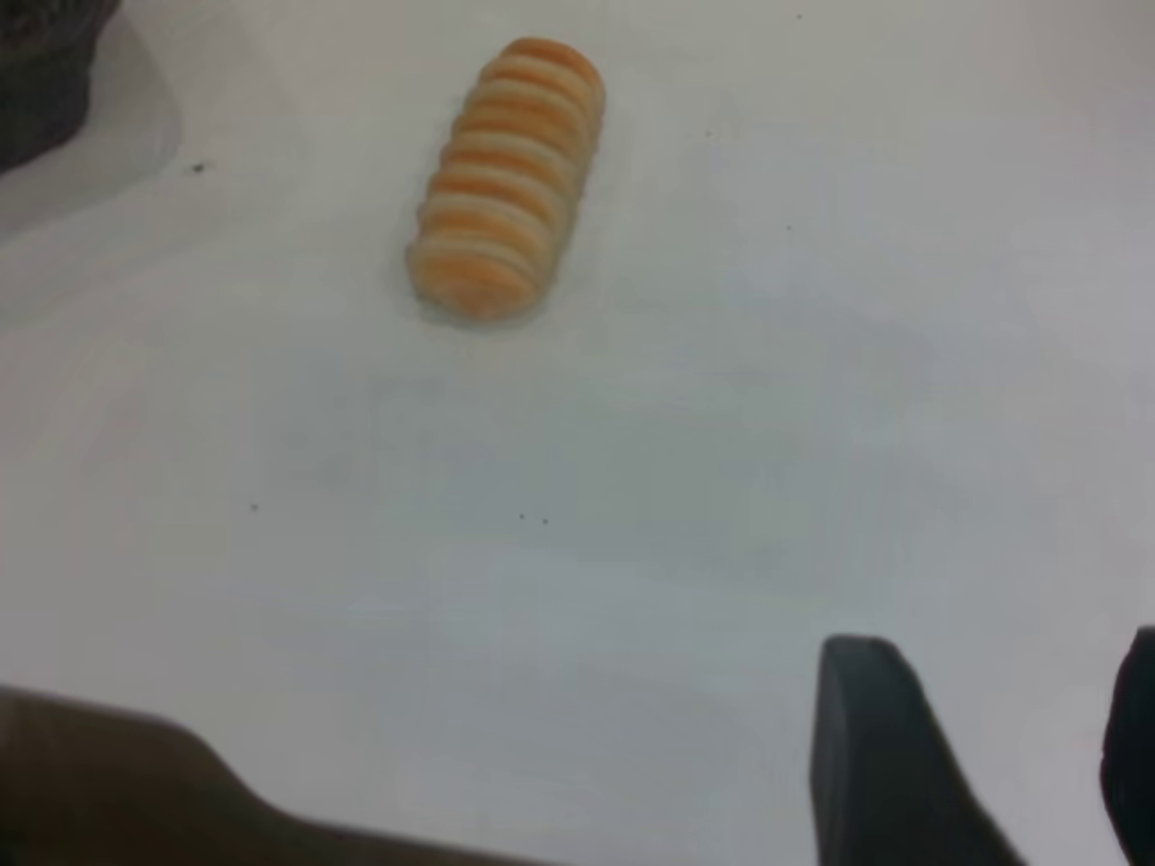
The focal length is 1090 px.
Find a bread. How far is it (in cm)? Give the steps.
Position in the image: (498, 208)
Edge pixels: (441, 157), (576, 202)
Size in pixels = sqrt((576 - 441)**2 + (202 - 157)**2) = 142 px
True size ~ 6.1 cm
Distance from the camera = focal length * true size / size in pixels = 1090 * 6.1 / 142 = 46.8 cm
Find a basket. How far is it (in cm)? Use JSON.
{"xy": [46, 35], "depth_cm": 41.6}
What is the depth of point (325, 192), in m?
0.504
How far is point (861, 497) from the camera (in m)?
0.461
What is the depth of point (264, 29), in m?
0.542
